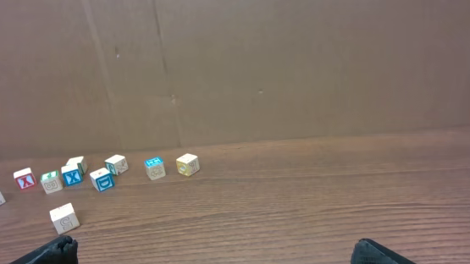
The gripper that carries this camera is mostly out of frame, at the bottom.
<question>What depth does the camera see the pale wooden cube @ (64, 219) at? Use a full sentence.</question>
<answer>The z-distance from the camera to the pale wooden cube @ (64, 219) is 40.1 centimeters.</answer>
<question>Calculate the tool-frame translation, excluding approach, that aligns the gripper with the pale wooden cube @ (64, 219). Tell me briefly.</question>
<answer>Go 23.2 centimeters left and 18.7 centimeters down.</answer>
